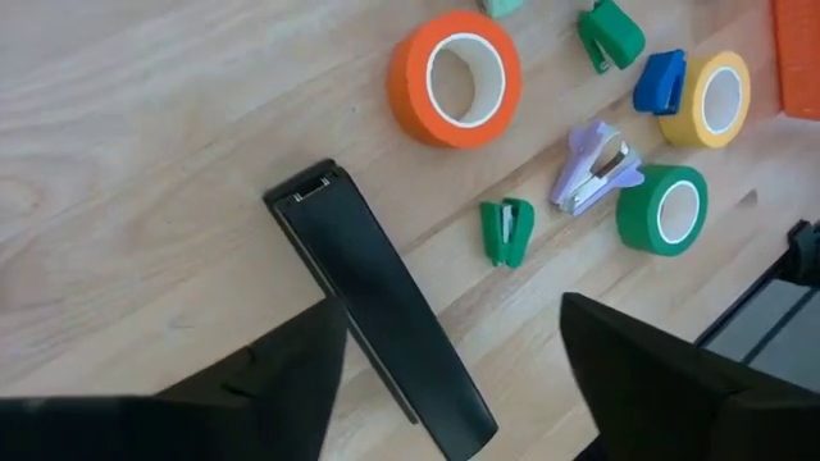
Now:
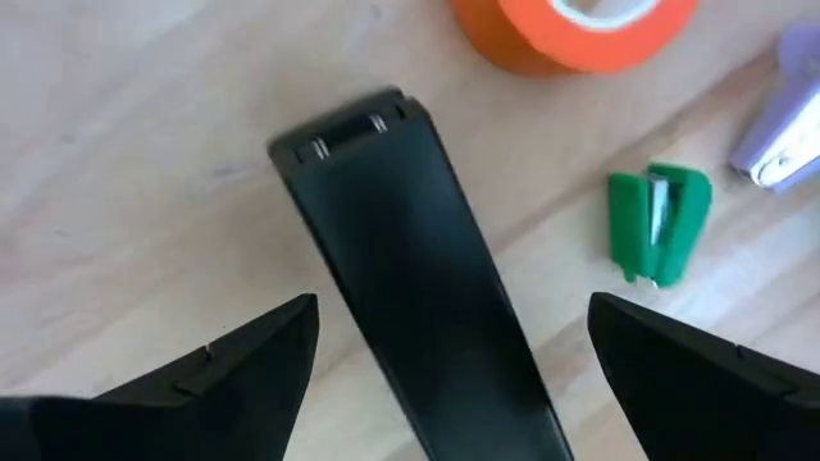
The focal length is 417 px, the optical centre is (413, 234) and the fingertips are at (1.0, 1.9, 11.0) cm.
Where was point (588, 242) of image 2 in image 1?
[470, 242]
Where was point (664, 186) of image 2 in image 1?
[509, 209]
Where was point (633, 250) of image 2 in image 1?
[494, 246]
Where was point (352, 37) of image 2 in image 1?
[339, 123]
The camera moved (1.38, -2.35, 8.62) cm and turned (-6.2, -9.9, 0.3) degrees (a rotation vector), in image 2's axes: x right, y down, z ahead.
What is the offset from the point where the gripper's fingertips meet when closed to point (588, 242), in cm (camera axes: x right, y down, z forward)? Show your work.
Same point in image 1: (470, 242)
Lens distortion: small
Without the rotation = (470, 242) rotated by (6.2, 9.9, -0.3) degrees = (546, 196)
Parallax in y = 196 - 242 = -46 px
Pixels from centre = 196 - 234 = -38 px
Depth = (focal length * move down - pixels from centre * move ahead) / parallax = (417 * (-2.35) - (-38) * 8.62) / (-46) = (-979.95 - (-327.56)) / (-46) = -652.39 / (-46) = 14.2 cm
Right of the camera = (x - centre x) * depth / focal length = (588 - 413) * 14.2 / 417 = 6.0 cm
Down from the camera = (y - centre y) * depth / focal length = (242 - 234) * 14.2 / 417 = 0.3 cm
From the fingertips = (right, down, depth) - fingertips = (6.0, 0.3, 14.2) - (1.0, 1.9, 11.0) = (5.0, -1.6, 3.2) cm
Between the fingers? no
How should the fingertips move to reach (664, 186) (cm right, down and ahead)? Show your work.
Same point in image 1: (509, 209)
Lens distortion: small
Without the rotation = (509, 209) rotated by (6.2, 9.9, -0.3) degrees = (590, 160)
Parallax in x = 590 - 664 = -74 px
Pixels from centre = 590 - 413 = 177 px
Depth = (focal length * move right - pixels from centre * move ahead) / parallax = (417 * 1.38 - 177 * 8.62) / (-74) = (575.46 - 1525.74) / (-74) = -950.28 / (-74) = 12.8 cm
Right of the camera = (x - centre x) * depth / focal length = (664 - 413) * 12.8 / 417 = 7.7 cm
Down from the camera = (y - centre y) * depth / focal length = (186 - 234) * 12.8 / 417 = -1.5 cm
From the fingertips = (right, down, depth) - fingertips = (7.7, -1.5, 12.8) - (1.0, 1.9, 11.0) = (6.7, -3.4, 1.8) cm
Between the fingers? no
